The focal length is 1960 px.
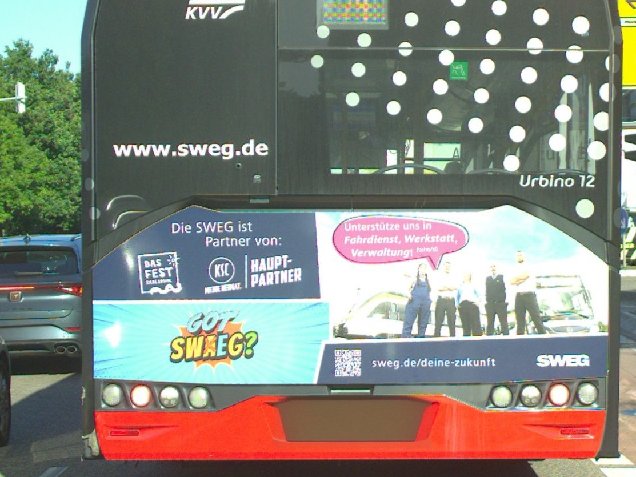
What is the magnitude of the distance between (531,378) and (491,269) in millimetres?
538

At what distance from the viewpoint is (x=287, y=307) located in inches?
357

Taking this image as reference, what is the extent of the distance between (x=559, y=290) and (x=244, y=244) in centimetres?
147

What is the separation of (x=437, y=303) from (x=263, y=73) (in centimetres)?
133

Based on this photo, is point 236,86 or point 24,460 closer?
point 236,86

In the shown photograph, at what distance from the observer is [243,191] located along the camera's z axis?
9.09m

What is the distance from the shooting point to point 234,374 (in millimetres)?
9070

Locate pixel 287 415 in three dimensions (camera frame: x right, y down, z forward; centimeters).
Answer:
(-14, 82, 910)

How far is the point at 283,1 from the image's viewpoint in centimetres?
906

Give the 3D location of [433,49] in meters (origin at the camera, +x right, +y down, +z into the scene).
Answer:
(0.53, -0.86, 9.02)

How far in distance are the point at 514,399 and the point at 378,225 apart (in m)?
1.04

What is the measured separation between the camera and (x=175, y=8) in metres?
9.13

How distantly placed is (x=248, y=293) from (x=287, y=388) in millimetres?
468

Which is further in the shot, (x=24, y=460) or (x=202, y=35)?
(x=24, y=460)

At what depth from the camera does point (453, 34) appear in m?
9.01

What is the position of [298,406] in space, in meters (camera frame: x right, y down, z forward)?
(-0.09, 0.78, 9.12)

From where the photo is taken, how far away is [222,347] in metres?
9.08

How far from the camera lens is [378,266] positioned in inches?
373

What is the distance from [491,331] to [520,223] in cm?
51

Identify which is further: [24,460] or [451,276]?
[24,460]

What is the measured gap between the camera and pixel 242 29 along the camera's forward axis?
907cm
